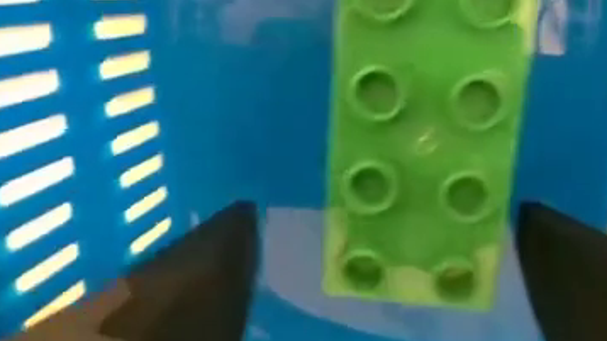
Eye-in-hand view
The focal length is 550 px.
What distance separates the surface at [397, 65] from the green studded plastic brick at pixel [428, 112] in millimeters? Answer in JSON. Answer: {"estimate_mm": 10}
What's the z-distance of the surface at [568, 253] from the camera in millimeters? Answer in JSON. Answer: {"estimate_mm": 86}
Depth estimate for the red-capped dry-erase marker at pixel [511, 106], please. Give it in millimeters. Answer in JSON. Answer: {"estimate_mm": null}
What's the straight distance from the surface at [438, 72] over to the surface at [217, 124] in millimeters? Answer in JSON. Answer: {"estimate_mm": 86}
